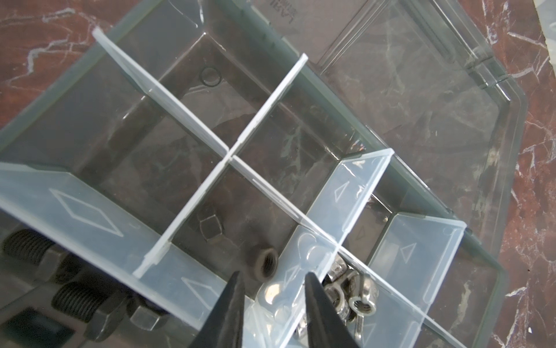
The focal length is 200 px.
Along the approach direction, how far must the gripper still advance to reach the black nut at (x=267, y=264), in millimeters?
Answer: 42
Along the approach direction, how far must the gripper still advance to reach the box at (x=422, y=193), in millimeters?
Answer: 54
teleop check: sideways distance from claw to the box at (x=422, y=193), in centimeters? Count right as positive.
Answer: 10
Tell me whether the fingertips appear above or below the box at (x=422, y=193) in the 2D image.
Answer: below
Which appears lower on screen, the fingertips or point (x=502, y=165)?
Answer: the fingertips
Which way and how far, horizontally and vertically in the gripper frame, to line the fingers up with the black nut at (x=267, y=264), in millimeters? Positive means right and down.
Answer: [-6, 37]
